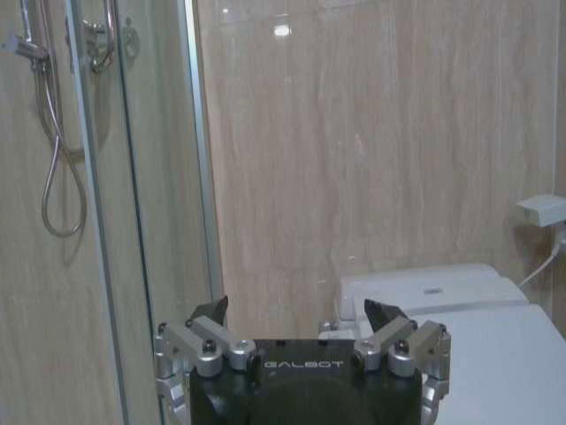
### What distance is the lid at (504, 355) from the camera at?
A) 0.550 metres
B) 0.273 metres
A

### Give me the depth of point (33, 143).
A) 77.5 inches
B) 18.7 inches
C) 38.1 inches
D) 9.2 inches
C

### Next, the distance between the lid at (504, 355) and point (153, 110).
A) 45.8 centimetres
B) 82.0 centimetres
B

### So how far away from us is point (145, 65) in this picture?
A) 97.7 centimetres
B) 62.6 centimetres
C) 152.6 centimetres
B

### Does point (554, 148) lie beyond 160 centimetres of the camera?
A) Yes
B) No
B

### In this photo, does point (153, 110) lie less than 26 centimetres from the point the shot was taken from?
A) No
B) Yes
A

